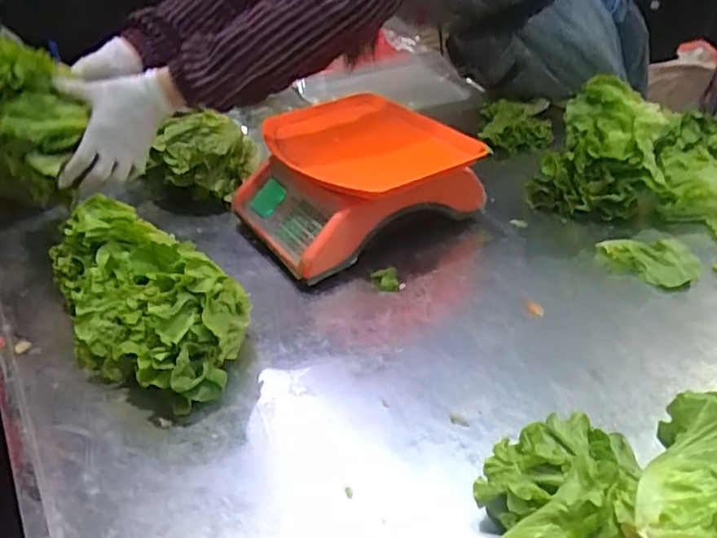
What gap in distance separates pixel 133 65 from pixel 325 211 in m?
0.36

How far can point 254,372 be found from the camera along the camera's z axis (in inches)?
26.77

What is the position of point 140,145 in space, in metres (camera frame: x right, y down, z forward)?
(-0.289, -0.163, 0.831)

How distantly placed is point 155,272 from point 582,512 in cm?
46.3

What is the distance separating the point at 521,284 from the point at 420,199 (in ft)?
0.56

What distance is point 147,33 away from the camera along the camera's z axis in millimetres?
978

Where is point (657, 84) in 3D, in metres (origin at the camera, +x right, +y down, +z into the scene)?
(0.789, -0.488, 1.659)

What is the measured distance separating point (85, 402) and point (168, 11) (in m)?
0.58

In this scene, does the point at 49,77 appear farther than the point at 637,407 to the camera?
Yes

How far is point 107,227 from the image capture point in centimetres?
73.8

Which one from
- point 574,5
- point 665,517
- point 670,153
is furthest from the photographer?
point 574,5

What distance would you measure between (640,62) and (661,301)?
0.64m

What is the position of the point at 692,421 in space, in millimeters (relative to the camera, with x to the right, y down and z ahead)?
(244, 111, 460)

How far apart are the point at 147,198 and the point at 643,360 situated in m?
0.77

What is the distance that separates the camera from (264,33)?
29.12 inches

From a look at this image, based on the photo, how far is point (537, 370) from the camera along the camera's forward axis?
2.098 ft

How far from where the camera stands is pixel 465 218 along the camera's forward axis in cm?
88.9

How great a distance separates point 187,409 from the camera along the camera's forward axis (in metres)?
0.63

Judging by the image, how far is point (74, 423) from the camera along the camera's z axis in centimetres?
63.4

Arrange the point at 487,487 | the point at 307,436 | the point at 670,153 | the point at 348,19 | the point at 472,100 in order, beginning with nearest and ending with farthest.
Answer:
1. the point at 487,487
2. the point at 307,436
3. the point at 348,19
4. the point at 670,153
5. the point at 472,100

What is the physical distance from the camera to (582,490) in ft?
1.37

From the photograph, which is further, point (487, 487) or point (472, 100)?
point (472, 100)

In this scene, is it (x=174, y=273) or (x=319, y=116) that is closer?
(x=174, y=273)
